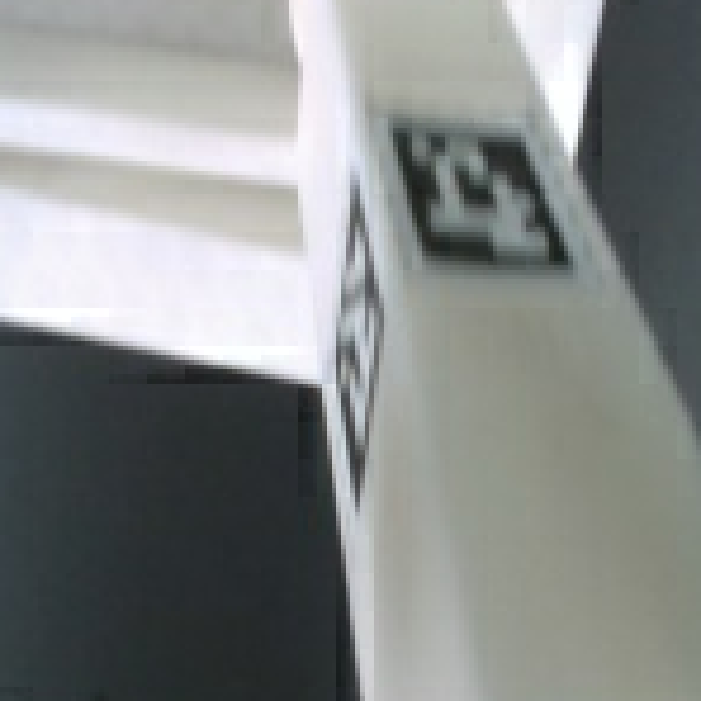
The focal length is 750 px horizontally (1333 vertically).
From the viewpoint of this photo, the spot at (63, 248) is seven inches away.
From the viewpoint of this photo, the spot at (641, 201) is eight inches away.
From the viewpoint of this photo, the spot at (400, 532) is three inches away.
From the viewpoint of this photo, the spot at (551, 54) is six inches away.
